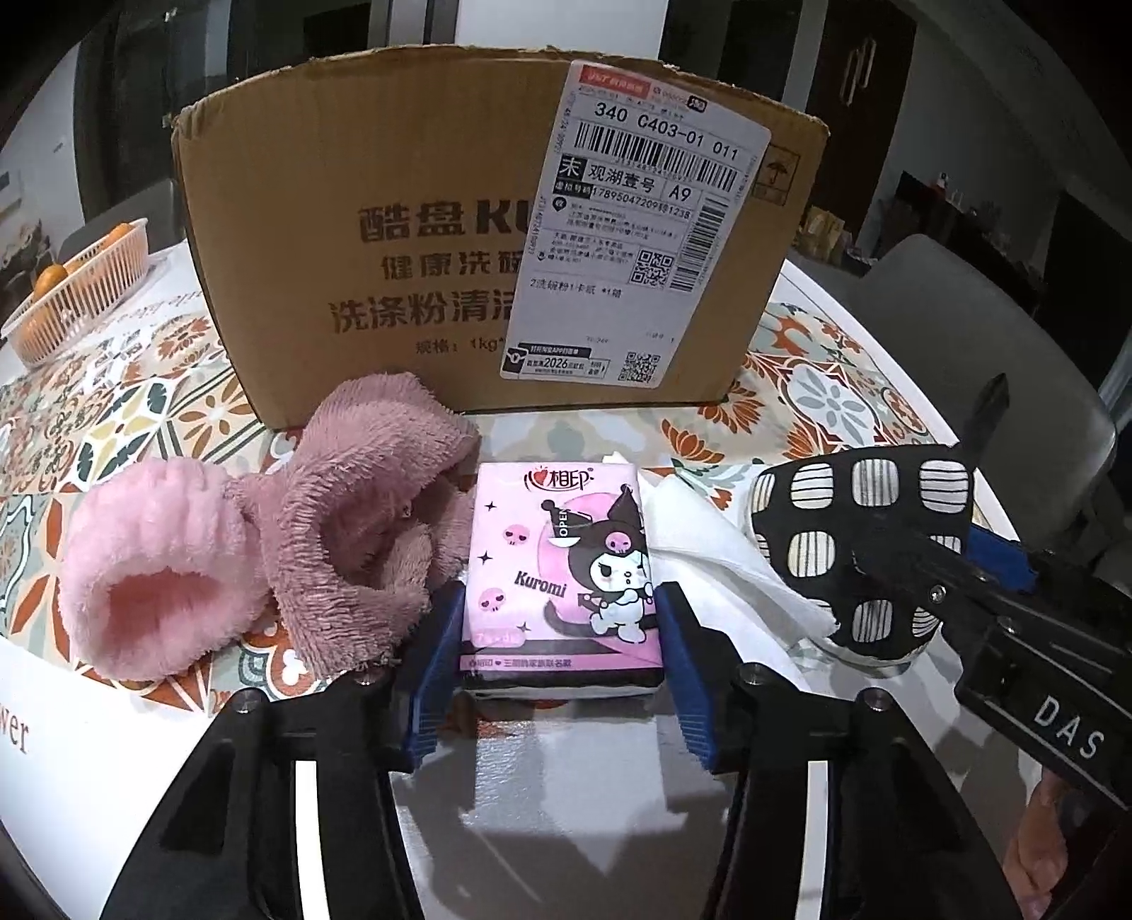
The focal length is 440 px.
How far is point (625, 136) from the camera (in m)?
0.102
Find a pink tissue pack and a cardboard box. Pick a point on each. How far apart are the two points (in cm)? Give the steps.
Pink tissue pack: pixel (559, 614), depth: about 10.8 cm
Cardboard box: pixel (344, 187), depth: about 9.8 cm
Difference across the image: about 14.0 cm
Depth difference = 10.8 - 9.8 = 1.0 cm
Distance = sqrt(difference across the image^2 + depth difference^2) = sqrt(14.0^2 + 1.0^2) = 14.0 cm
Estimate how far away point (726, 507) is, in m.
0.173
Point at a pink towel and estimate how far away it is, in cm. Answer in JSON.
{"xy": [363, 522], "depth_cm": 9.8}
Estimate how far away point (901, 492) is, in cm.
10.8
